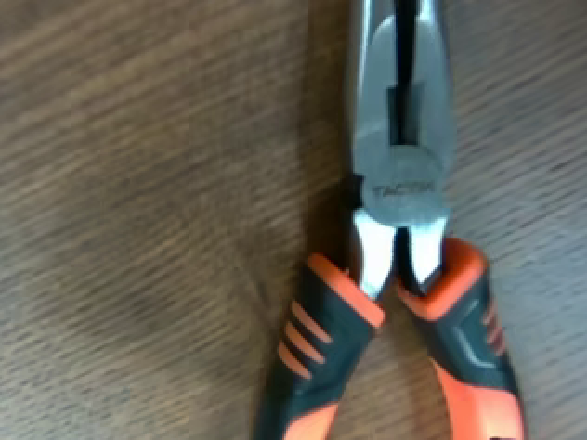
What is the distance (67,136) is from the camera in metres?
0.118

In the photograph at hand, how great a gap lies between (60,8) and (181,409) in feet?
0.301

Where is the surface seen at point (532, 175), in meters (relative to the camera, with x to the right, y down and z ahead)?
(0.051, -0.010, 0.144)

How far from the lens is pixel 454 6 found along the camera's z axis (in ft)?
0.429

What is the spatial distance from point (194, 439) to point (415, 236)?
0.070 metres

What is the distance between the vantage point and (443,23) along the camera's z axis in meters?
0.120

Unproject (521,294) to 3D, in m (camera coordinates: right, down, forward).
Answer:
(0.052, 0.017, 0.151)

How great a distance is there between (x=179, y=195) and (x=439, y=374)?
7.1 cm

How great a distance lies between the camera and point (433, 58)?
0.120 metres

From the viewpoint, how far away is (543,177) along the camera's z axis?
5.70 inches

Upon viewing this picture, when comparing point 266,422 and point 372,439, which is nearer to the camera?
point 266,422

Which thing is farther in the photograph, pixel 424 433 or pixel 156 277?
pixel 424 433

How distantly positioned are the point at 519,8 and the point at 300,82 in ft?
0.155

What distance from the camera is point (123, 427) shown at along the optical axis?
0.136 m

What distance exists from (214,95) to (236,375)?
6.4 cm

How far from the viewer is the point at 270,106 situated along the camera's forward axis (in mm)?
126

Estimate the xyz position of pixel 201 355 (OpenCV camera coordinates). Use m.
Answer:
(-0.021, 0.031, 0.136)

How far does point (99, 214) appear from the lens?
123 millimetres

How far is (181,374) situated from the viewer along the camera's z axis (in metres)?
0.136
